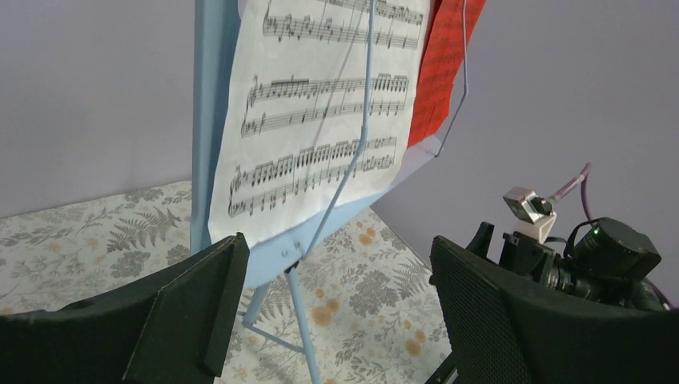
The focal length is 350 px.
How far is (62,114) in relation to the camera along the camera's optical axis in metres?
0.566

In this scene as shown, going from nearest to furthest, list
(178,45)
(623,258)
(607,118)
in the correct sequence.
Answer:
1. (623,258)
2. (178,45)
3. (607,118)

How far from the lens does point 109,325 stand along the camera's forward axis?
0.062m

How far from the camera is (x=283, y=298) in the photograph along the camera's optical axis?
0.731 meters

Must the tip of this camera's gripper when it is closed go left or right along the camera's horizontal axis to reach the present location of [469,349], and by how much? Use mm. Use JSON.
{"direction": "right", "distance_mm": 41}

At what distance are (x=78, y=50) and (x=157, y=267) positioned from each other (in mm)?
396

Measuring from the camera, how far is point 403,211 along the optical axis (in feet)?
3.506

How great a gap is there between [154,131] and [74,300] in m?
0.343

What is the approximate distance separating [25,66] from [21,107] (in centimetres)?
7.1

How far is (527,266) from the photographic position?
40.1 centimetres

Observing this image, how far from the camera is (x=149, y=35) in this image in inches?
22.45

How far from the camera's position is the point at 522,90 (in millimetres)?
770

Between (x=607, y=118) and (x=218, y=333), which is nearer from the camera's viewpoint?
(x=218, y=333)

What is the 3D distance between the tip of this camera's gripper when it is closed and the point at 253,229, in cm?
9.2

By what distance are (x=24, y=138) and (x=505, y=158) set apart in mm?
955

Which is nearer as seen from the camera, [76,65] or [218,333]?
[218,333]

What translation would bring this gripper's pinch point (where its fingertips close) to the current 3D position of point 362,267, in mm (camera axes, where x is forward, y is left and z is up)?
(730, -56, -165)

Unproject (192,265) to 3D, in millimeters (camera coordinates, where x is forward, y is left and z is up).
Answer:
(105, 46, -21)

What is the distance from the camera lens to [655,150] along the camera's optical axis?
64.6 cm

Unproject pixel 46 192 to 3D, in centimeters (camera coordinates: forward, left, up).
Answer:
(64.7, 56.0, 0.6)

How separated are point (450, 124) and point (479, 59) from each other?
167 mm

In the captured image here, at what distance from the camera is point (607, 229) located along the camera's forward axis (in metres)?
0.397

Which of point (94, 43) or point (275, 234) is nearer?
point (275, 234)

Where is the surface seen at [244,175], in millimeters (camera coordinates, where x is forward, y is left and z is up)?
(198, 56, 12)

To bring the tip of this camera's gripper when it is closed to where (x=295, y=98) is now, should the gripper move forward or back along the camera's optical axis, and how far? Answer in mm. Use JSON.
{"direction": "forward", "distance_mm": 55}

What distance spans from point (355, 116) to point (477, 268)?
0.190 meters

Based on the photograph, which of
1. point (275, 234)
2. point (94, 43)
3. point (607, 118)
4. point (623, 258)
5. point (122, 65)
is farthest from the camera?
point (607, 118)
